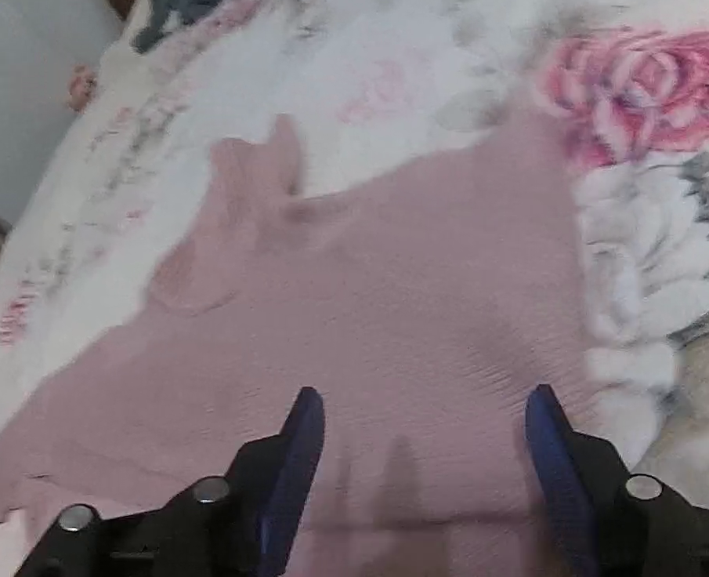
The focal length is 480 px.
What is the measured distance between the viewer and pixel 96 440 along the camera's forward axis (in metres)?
0.323

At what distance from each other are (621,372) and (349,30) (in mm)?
396

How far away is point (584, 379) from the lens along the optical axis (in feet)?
0.430

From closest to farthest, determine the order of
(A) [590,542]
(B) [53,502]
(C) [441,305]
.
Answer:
(A) [590,542] < (C) [441,305] < (B) [53,502]

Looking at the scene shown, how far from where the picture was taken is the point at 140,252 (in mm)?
453

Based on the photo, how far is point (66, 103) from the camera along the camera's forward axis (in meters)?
1.730

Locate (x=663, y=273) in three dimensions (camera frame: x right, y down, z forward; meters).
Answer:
(0.098, -0.004, 0.130)

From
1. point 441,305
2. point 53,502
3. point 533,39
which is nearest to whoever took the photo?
point 441,305

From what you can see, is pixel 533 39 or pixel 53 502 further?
pixel 53 502

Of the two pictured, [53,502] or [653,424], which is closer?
[653,424]

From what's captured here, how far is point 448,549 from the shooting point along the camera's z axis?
129mm

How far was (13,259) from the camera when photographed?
816 millimetres

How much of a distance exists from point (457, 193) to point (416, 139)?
0.221ft

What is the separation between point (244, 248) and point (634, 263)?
0.814 feet

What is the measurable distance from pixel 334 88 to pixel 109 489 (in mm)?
339

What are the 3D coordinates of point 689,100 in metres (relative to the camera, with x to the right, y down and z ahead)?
(0.132, -0.076, 0.148)

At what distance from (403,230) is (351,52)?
0.770 feet

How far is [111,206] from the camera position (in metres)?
0.596

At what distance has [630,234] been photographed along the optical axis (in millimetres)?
146

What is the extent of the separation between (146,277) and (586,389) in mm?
390

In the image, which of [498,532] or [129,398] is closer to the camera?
[498,532]

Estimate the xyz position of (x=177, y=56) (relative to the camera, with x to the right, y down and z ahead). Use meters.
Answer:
(-0.361, -0.443, 0.820)

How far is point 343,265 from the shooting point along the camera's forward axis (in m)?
0.231
